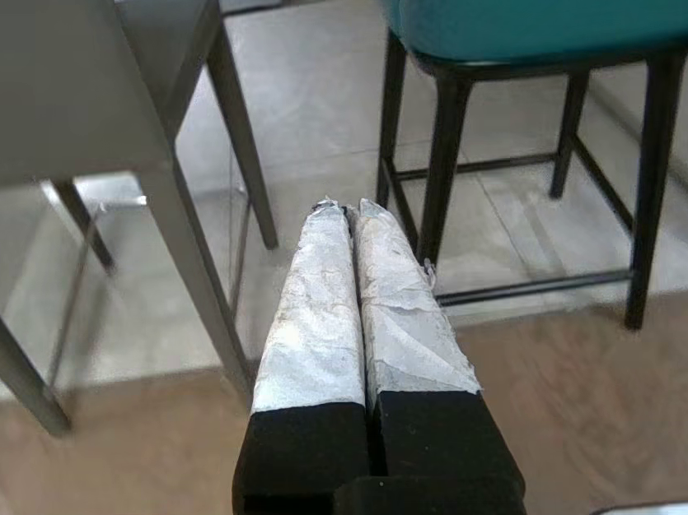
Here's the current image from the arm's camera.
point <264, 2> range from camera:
220 centimeters
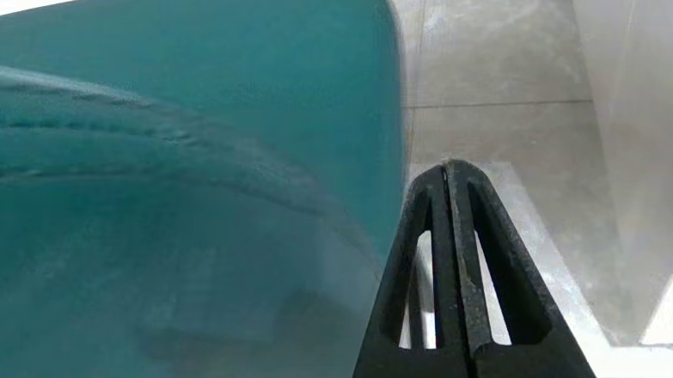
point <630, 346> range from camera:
79 centimeters
